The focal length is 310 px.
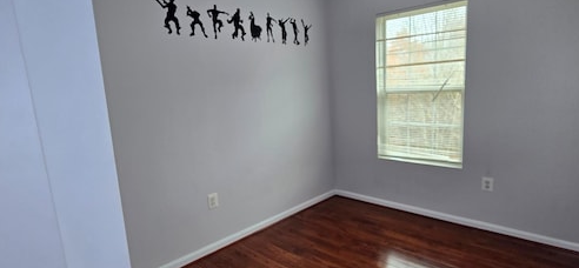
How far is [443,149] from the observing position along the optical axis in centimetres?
274

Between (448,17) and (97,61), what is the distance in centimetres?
261

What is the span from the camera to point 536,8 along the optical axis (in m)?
2.10

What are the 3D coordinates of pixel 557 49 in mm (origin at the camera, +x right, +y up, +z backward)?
(1839, 577, -2048)

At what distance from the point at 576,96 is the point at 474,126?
666 millimetres

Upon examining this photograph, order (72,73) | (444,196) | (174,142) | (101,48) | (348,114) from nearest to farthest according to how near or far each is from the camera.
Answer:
(72,73), (101,48), (174,142), (444,196), (348,114)

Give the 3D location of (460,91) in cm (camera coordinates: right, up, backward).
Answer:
(144, 36, -254)

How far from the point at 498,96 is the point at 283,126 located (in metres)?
1.82

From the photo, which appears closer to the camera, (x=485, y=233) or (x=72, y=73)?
(x=72, y=73)

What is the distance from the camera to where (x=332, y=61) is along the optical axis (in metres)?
3.36

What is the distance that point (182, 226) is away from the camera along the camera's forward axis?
2.36 meters

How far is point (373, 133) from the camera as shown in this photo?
3.15 meters

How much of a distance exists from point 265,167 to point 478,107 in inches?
73.8

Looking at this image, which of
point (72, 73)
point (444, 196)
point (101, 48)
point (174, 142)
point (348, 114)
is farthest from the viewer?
point (348, 114)

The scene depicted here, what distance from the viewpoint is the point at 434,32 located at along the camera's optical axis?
8.59ft

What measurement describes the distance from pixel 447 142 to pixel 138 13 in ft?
8.42

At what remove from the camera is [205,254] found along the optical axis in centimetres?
247

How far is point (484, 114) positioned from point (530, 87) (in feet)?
1.18

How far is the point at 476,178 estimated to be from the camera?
2.55m

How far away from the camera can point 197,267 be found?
2318mm

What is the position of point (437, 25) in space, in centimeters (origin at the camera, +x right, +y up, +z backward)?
(125, 92, -260)

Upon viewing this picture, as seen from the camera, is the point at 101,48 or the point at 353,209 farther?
the point at 353,209

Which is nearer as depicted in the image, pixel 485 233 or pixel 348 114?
pixel 485 233
